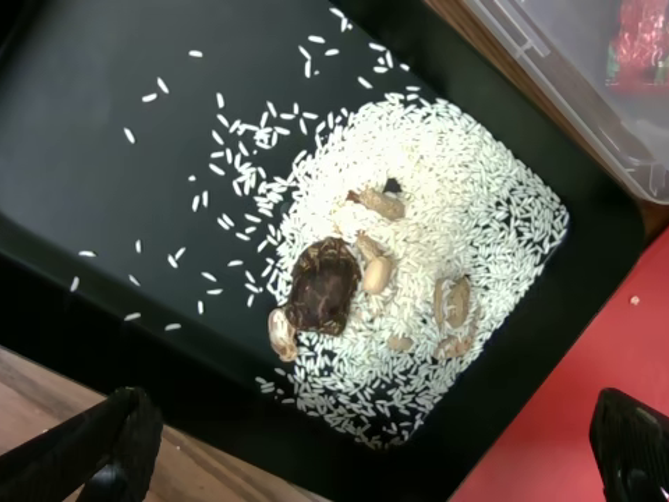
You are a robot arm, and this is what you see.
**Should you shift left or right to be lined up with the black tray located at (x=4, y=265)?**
To line up with the black tray, the gripper must shift left.

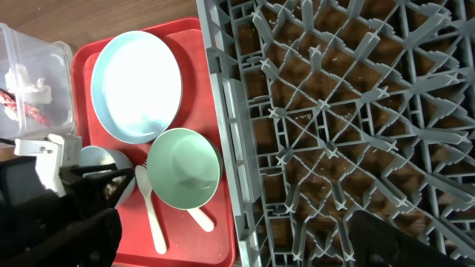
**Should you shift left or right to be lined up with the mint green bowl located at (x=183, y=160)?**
To line up with the mint green bowl, the gripper must shift left.

